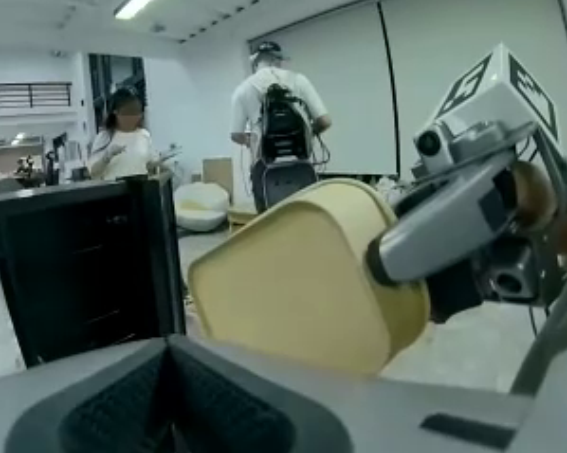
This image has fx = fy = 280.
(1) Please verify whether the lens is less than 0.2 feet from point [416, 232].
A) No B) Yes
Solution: A
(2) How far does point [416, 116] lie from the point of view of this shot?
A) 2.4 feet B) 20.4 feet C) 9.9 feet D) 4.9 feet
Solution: C
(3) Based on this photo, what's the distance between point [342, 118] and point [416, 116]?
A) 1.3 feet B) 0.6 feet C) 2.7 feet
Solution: C
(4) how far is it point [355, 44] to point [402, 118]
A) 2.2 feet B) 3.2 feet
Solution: B
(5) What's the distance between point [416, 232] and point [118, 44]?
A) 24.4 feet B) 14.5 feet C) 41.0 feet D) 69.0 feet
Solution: B
